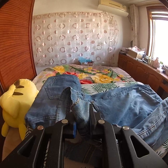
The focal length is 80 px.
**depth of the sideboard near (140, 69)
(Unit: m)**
about 1.34 m

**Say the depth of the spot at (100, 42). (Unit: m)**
about 1.80 m

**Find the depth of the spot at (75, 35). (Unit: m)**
about 1.66 m

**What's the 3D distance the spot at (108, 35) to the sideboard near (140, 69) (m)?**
about 1.16 m

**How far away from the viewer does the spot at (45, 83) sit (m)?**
about 0.32 m

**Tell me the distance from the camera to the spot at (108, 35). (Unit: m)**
about 1.71 m

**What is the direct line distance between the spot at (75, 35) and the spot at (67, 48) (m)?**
about 0.38 m

